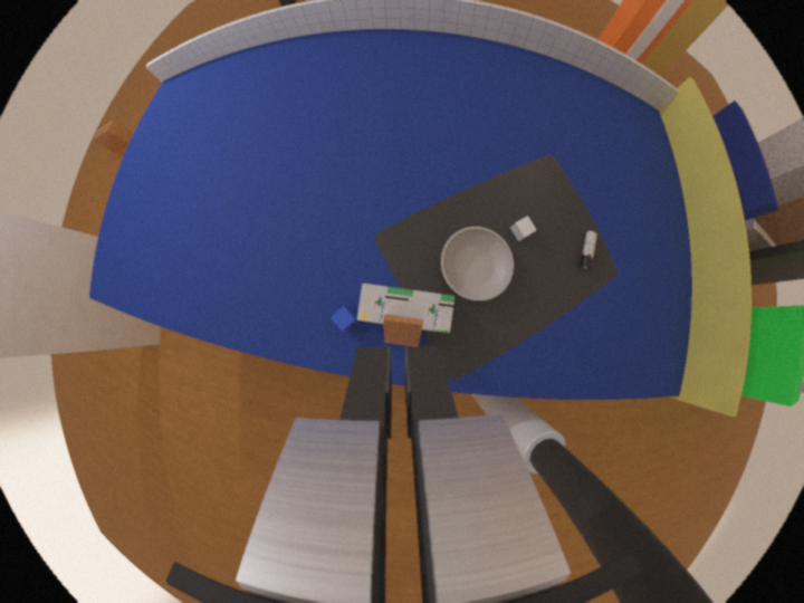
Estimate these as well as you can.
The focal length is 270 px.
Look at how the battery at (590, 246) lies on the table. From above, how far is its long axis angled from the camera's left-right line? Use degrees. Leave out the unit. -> 69
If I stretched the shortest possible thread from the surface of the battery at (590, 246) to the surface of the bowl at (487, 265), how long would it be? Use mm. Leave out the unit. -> 147
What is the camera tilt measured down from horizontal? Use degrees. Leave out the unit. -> 87
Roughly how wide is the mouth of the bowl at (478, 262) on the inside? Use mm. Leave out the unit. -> 110
